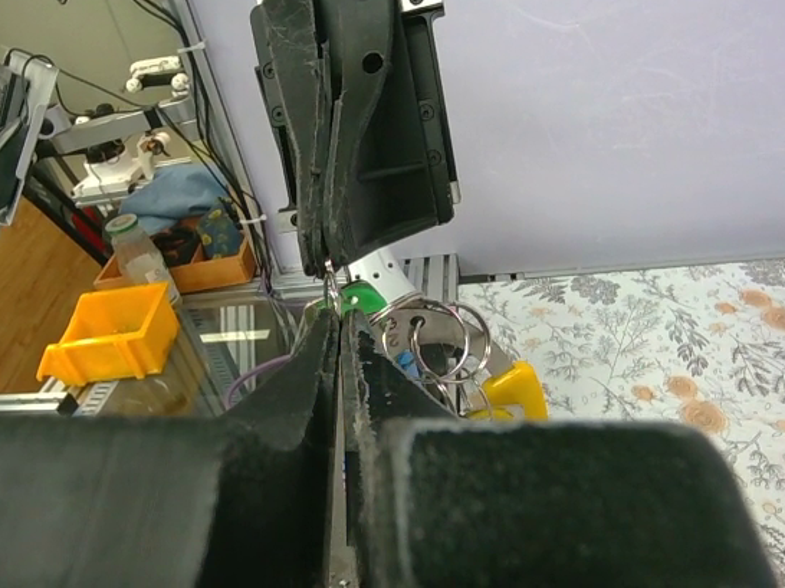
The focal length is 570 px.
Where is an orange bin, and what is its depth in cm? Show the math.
Pixel: (102, 344)
Edges: (61, 341), (178, 326)
Size in the image = sqrt((178 - 61)^2 + (341 - 326)^2) = 118 px
Physical size ≈ 16.2 cm
Depth = focal length * physical size / size in the image = 570 * 16.2 / 118 = 78.3 cm
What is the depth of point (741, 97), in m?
0.67
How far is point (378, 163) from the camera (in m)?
0.22
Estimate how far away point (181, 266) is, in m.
0.90
